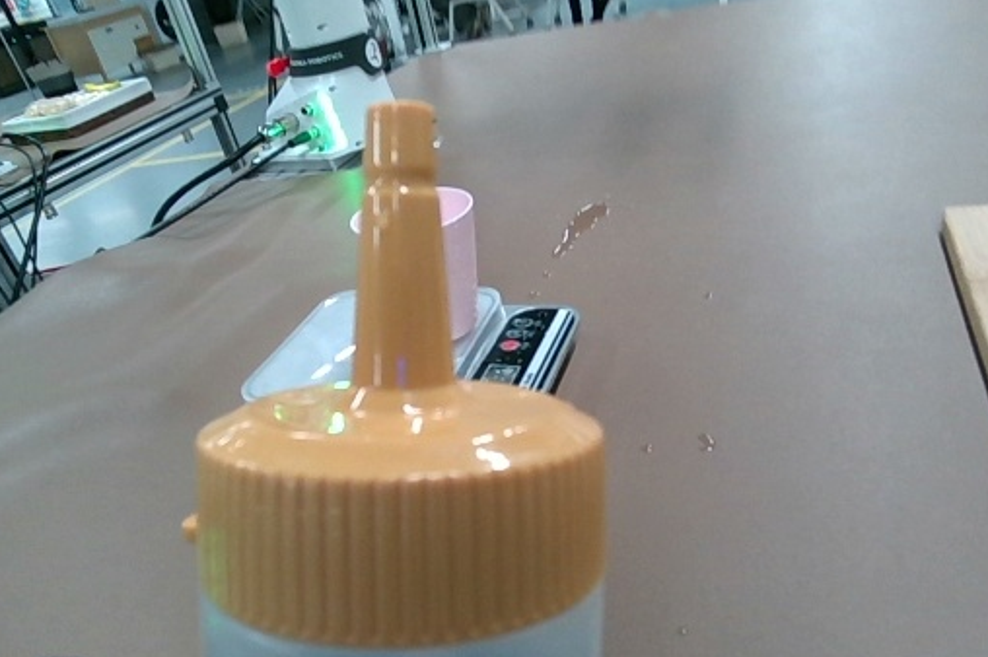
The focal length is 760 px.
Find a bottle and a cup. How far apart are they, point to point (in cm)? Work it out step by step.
Bottle: pixel (399, 529), depth ≈ 7.4 cm
Cup: pixel (456, 203), depth ≈ 46.6 cm
Difference in the image plane ≈ 11.3 cm
Depth difference = 46.6 - 7.4 = 39.2 cm
Distance = sqrt(difference in the image plane^2 + depth difference^2) = sqrt(11.3^2 + 39.2^2) = 40.8 cm
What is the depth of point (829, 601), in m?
0.315
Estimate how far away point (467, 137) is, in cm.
101.4
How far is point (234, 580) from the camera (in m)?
0.080
